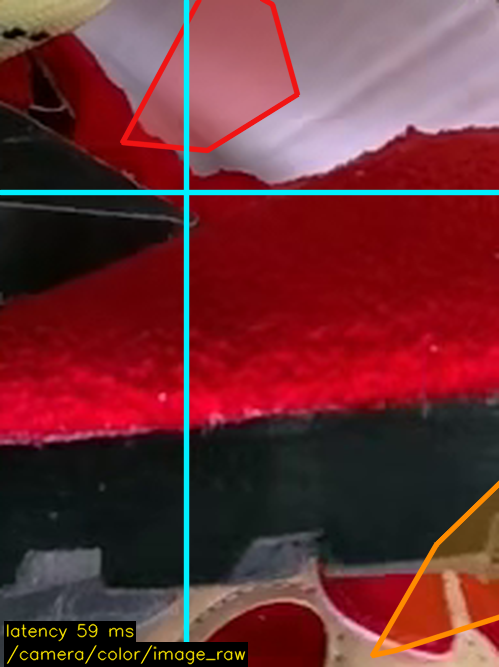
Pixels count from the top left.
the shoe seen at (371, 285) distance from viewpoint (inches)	2.5
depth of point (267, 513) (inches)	2.5
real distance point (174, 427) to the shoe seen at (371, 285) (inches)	0.6
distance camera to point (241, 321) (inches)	2.5
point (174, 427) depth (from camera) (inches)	2.4
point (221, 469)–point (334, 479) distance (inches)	0.3
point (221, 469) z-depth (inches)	2.4
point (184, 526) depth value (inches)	2.5
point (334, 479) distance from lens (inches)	2.5
